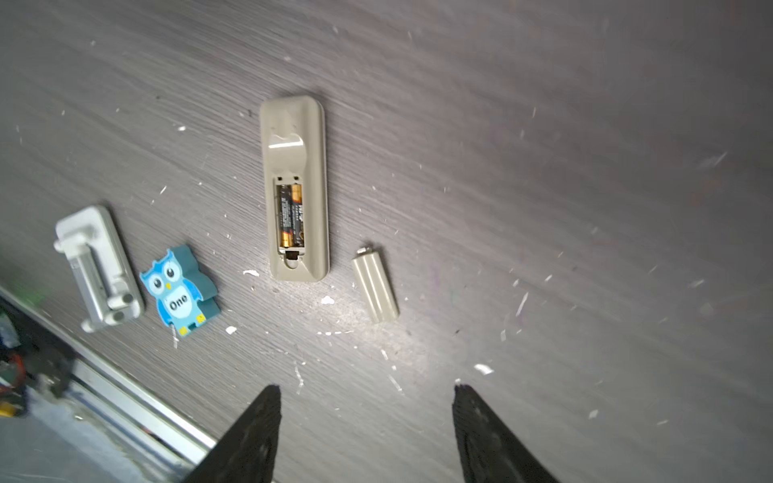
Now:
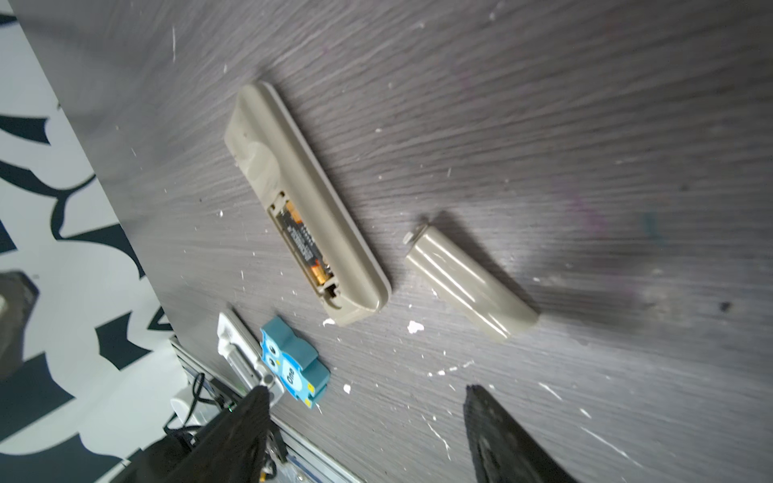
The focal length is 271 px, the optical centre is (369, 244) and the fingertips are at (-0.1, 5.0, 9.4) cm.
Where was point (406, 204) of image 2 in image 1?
[365, 232]
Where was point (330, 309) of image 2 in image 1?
[284, 266]
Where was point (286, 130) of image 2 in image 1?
[321, 144]
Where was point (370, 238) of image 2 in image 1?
[332, 236]
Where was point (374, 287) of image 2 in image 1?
[324, 267]
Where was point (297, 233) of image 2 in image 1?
[288, 206]
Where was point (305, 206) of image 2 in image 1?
[310, 196]
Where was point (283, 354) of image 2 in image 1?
[184, 281]
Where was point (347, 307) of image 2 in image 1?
[300, 270]
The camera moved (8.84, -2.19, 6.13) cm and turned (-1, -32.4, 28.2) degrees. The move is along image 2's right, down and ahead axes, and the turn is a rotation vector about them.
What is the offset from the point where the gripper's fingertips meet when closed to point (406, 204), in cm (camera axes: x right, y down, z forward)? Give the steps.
Match in image 1: (365, 232)
Lens distortion: small
Corrected for the turn = (365, 232) rotated by (1, 32.4, -28.2) degrees = (520, 187)
Parallax in x = 520 - 406 = 114 px
Pixels from centre = 520 - 369 = 151 px
Depth = (focal length · move right - pixels from centre · move ahead) / parallax = (271 · 8.84 - 151 · 6.13) / 114 = (2395.64 - 925.63) / 114 = 1470.01 / 114 = 12.9 cm
Right of the camera = (x - centre x) · depth / focal length = (406 - 369) · 12.9 / 271 = 1.8 cm
Down from the camera = (y - centre y) · depth / focal length = (204 - 244) · 12.9 / 271 = -1.9 cm
Offset = (right, down, depth) - fingertips = (1.8, -1.9, 12.9) - (-0.1, 5.0, 9.4) = (1.9, -6.9, 3.5) cm
If I closed now, would that point be between the fingertips? no
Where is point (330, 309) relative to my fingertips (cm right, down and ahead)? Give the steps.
Match in image 1: (284, 266)
Lens distortion: small
Corrected for the turn = (284, 266) rotated by (1, 32.4, -28.2) degrees = (455, 261)
Parallax in x = 455 - 330 = 125 px
Pixels from centre = 455 - 369 = 86 px
Depth = (focal length · move right - pixels from centre · move ahead) / parallax = (271 · 8.84 - 86 · 6.13) / 125 = (2395.64 - 527.18) / 125 = 1868.46 / 125 = 14.9 cm
Right of the camera ≈ -2.1 cm
Down from the camera ≈ 3.4 cm
Offset = (right, down, depth) - fingertips = (-2.1, 3.4, 14.9) - (-0.1, 5.0, 9.4) = (-2.0, -1.6, 5.5) cm
If I closed now, would that point be between the fingertips? no
